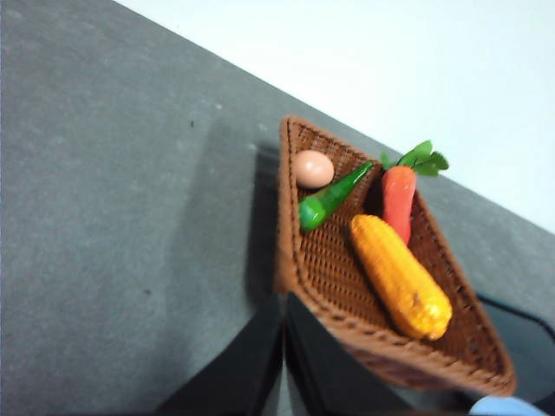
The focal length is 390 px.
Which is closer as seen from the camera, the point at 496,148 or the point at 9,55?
the point at 9,55

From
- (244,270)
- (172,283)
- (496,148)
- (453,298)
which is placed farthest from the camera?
(496,148)

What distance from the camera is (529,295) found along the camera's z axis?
60.7cm

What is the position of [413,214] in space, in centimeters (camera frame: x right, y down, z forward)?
(15.1, 0.7, 46.2)

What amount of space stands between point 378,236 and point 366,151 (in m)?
0.383

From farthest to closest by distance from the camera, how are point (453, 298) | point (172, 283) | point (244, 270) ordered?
point (453, 298)
point (244, 270)
point (172, 283)

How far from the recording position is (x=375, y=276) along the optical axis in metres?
0.358

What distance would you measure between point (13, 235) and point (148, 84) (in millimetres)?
291

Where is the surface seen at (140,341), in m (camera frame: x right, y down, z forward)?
(-0.084, 0.078, 0.231)

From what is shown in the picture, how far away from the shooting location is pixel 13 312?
8.16 inches

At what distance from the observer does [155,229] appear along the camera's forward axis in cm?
30.5

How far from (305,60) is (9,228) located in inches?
22.92

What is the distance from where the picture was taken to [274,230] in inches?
15.20

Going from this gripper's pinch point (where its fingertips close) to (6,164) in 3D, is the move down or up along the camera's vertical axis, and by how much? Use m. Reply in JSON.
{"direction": "up", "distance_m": 0.061}

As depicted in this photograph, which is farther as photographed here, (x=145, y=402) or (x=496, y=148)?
(x=496, y=148)

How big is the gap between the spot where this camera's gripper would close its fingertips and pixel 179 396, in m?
0.056

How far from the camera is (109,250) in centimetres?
26.8

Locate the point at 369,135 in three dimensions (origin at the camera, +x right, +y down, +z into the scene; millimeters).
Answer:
(176, -150, 812)

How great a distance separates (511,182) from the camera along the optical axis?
91.2 centimetres

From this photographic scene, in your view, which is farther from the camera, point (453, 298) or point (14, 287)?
point (453, 298)

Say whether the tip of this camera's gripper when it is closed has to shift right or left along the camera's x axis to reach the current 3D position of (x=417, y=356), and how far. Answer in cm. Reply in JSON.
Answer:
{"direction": "right", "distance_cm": 8.2}

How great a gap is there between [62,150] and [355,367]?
316mm

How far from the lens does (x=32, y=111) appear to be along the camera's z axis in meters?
0.332

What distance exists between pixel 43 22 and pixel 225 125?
0.236 metres

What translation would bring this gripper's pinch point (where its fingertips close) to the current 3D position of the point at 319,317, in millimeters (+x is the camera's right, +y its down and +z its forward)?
(19, 33, 103)

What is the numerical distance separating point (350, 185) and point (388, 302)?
0.508 feet

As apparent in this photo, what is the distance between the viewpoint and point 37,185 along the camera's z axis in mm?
278
